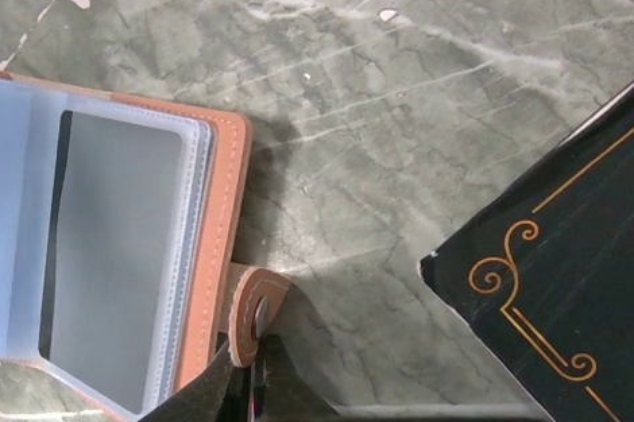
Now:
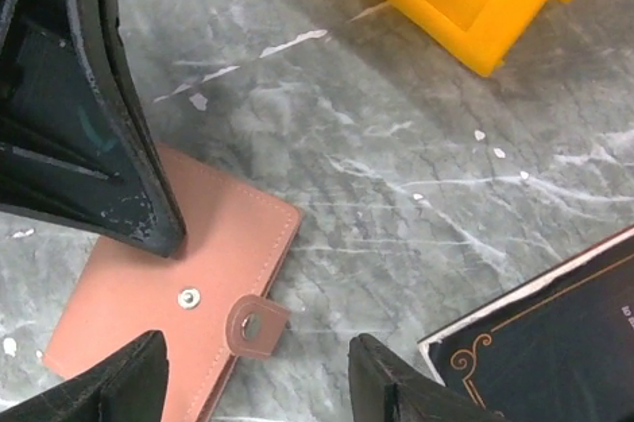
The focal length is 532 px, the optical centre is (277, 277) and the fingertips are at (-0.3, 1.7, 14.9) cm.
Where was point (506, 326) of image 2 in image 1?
[560, 198]
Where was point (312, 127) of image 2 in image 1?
out of view
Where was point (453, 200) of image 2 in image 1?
out of view
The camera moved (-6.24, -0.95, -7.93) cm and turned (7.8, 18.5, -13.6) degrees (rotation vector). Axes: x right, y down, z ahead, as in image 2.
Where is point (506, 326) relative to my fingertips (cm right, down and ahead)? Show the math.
In image 1: (560, 198)
Lens distortion: small
Without the rotation = (560, 198) rotated by (-7.8, -18.5, 13.6) degrees = (368, 317)
Shift in x = 368 - 506 = -138 px
Pixels from centre = 368 - 277 = 91 px
Depth = (focal length · move right - pixels from centre · move ahead) / shift = (532 · (-6.24) - 91 · (-7.93)) / (-138) = (-3319.68 - (-721.63)) / (-138) = -2598.05 / (-138) = 18.8 cm
Right of the camera = (x - centre x) · depth / focal length = (506 - 277) · 18.8 / 532 = 8.1 cm
Down from the camera = (y - centre y) · depth / focal length = (326 - 277) · 18.8 / 532 = 1.7 cm
From the fingertips = (right, down, depth) - fingertips = (8.1, 1.7, 18.8) - (-0.3, 1.7, 14.9) = (8.4, 0.0, 3.9) cm
Would the fingertips close on that exact spot? no
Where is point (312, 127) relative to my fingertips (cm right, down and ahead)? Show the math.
In image 1: out of view, so can't triangulate
Depth by eye ≈ 22.9 cm
Right of the camera = (x - centre x) · depth / focal length = (312 - 277) · 22.9 / 532 = 1.5 cm
Down from the camera = (y - centre y) · depth / focal length = (127 - 277) · 22.9 / 532 = -6.5 cm
From the fingertips = (right, down, depth) - fingertips = (1.5, -6.5, 22.9) - (-0.3, 1.7, 14.9) = (1.8, -8.2, 8.0) cm
Would the fingertips close on that exact spot? no
